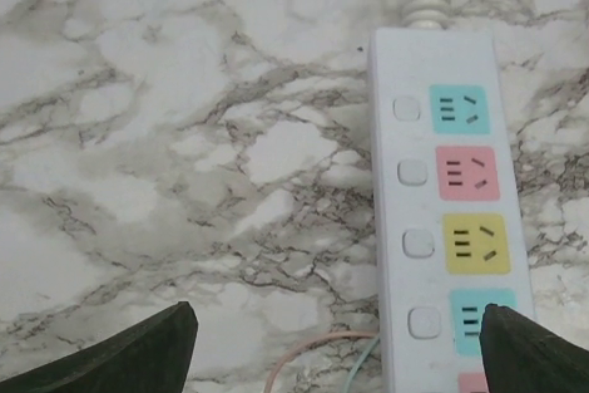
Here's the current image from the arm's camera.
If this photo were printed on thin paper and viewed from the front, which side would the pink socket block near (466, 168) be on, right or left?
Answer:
right
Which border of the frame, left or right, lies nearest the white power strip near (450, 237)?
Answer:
right
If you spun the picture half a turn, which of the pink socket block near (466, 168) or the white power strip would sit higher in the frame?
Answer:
the white power strip
